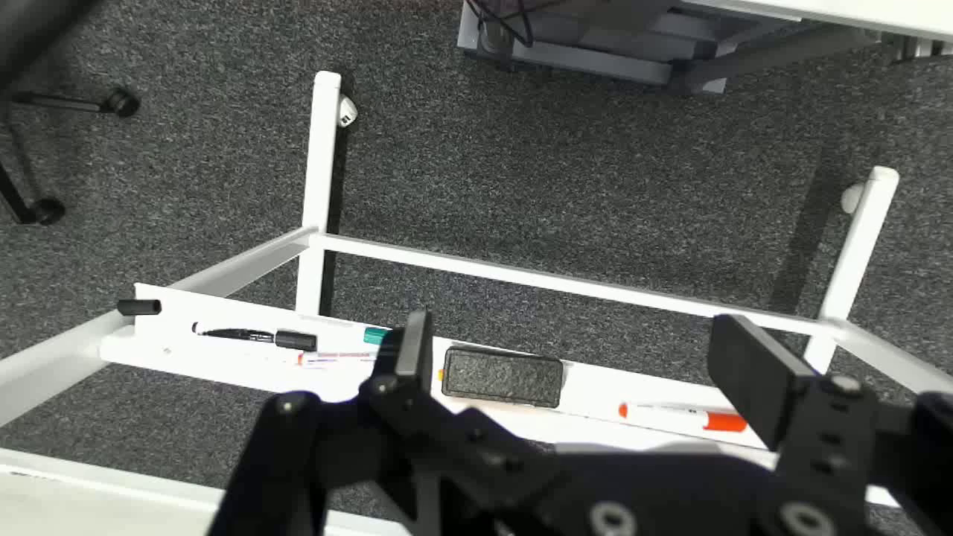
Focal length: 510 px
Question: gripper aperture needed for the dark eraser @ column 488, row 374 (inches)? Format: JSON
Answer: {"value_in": 2.0}

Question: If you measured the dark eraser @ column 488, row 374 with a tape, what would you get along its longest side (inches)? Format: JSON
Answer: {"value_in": 4.9}

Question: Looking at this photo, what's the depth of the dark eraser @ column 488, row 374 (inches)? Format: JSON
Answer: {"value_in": 21.2}

